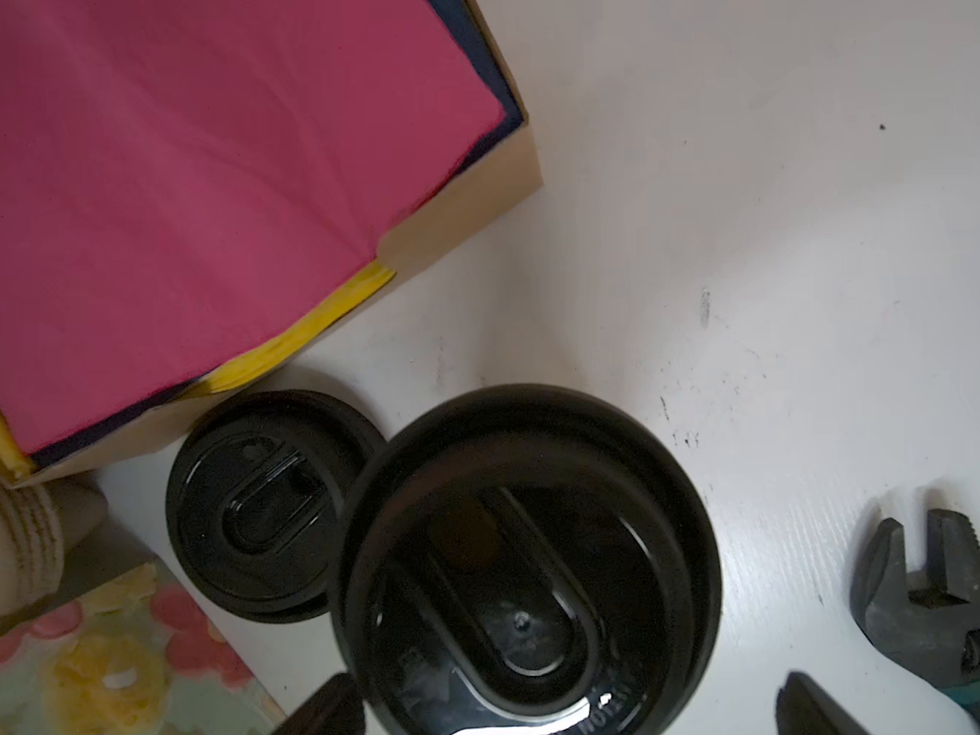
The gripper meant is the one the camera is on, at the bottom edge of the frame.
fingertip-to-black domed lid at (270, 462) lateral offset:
left by 12 centimetres
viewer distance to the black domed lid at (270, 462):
19 centimetres
